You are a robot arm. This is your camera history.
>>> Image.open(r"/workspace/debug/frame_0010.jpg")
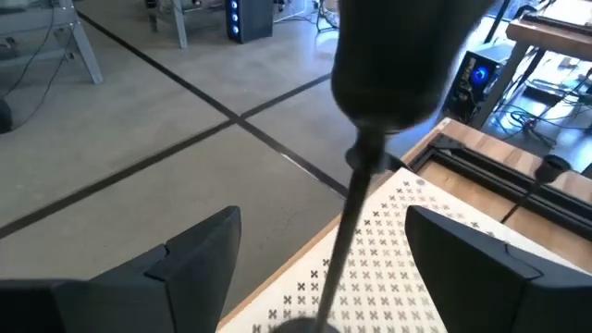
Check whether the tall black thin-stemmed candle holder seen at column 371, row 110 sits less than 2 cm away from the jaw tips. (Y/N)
N.
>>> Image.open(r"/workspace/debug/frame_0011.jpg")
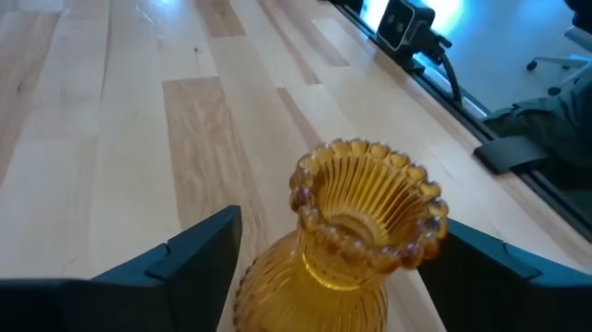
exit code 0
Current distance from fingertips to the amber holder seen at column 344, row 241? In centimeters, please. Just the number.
4.6
